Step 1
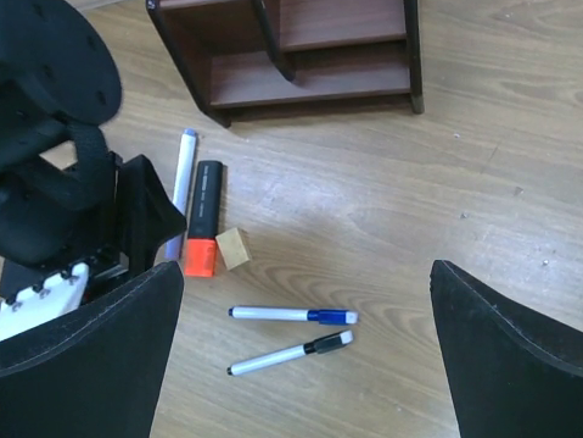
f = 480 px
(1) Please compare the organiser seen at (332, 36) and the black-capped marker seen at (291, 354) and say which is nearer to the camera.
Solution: organiser
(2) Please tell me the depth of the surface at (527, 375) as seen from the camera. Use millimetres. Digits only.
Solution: 77
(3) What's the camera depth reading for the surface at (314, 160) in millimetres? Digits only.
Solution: 424
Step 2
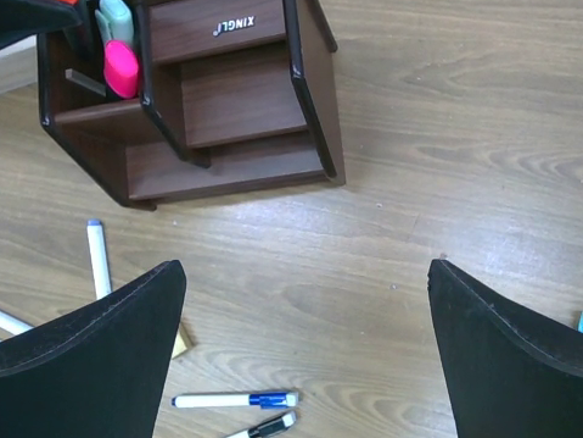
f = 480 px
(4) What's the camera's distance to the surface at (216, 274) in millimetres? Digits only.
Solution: 429
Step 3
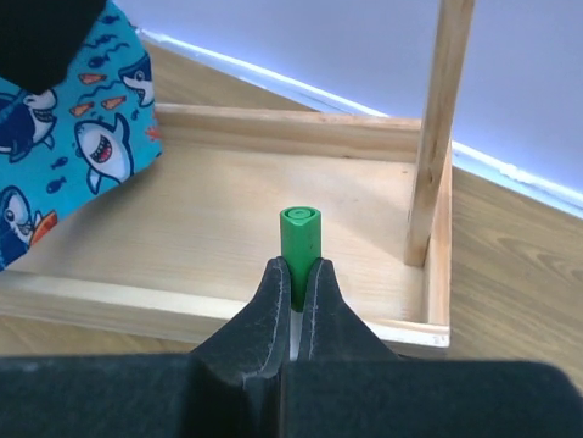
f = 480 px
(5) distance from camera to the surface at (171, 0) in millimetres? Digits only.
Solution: 659
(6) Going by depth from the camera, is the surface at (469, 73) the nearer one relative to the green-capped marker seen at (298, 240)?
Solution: no
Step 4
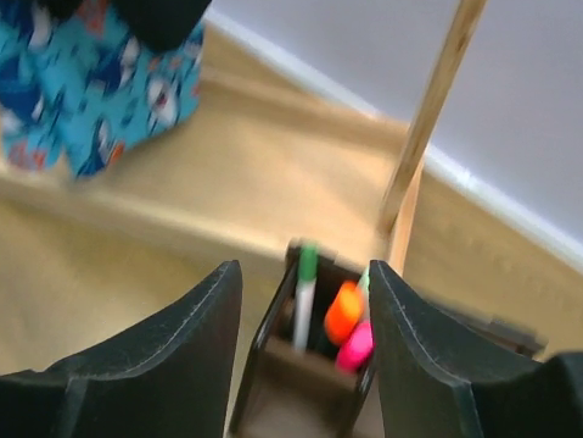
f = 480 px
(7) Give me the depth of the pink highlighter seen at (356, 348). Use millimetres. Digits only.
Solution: 308
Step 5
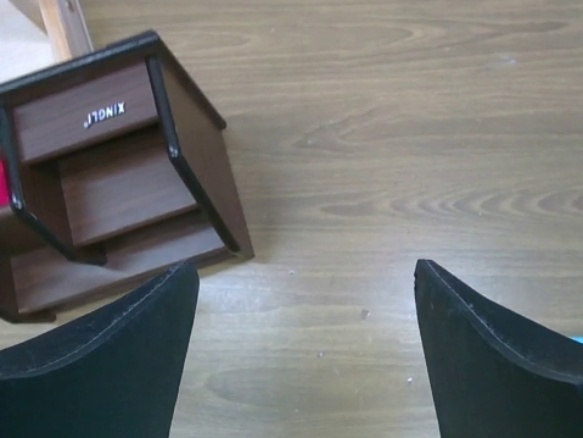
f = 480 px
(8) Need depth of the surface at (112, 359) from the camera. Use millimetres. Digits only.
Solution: 92
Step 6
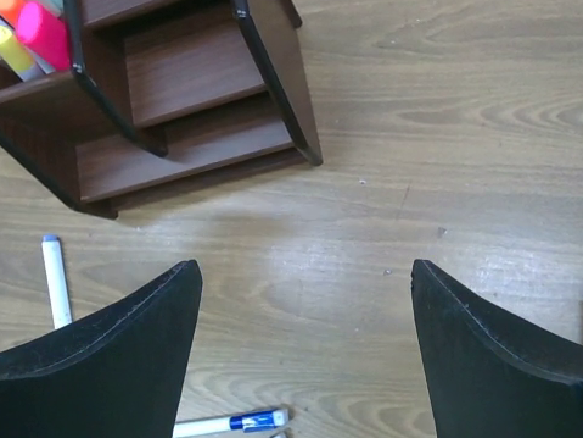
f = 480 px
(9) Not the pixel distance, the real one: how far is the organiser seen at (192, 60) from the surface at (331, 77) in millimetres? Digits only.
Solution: 116
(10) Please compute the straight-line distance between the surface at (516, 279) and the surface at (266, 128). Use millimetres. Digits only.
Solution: 196
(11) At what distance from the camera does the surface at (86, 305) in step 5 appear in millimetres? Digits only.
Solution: 417
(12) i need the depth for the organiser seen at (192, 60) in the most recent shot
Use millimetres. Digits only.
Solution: 306
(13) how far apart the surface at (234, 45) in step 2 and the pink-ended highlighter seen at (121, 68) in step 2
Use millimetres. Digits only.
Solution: 71
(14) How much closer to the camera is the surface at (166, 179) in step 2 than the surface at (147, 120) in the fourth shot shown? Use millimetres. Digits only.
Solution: 118
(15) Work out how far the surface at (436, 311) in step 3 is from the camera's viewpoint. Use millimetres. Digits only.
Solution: 327
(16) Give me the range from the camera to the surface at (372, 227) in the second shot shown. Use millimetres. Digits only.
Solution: 397
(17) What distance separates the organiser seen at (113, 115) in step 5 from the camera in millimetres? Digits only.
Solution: 302
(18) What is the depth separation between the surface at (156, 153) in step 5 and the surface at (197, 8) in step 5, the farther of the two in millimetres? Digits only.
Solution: 133
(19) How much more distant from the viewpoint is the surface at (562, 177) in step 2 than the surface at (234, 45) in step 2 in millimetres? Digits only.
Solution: 55
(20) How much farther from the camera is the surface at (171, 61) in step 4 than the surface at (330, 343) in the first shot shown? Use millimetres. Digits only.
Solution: 143
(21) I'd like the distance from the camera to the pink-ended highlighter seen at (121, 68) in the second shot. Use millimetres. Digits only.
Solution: 300
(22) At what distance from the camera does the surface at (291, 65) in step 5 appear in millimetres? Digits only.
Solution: 437
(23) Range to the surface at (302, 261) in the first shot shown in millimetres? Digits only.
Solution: 413
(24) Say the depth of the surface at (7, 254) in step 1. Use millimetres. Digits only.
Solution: 259
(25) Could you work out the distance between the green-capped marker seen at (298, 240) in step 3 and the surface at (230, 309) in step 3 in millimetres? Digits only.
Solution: 230
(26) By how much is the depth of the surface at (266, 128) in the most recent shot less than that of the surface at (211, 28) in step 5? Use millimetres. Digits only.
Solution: 131
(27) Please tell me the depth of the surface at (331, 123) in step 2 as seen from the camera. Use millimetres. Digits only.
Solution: 366
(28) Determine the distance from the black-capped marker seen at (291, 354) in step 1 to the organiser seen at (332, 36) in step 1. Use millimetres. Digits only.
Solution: 251
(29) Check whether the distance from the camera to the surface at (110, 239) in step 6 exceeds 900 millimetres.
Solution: no
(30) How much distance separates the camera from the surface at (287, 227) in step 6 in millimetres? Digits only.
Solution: 360
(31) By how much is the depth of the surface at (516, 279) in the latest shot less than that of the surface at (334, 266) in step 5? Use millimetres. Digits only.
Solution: 81
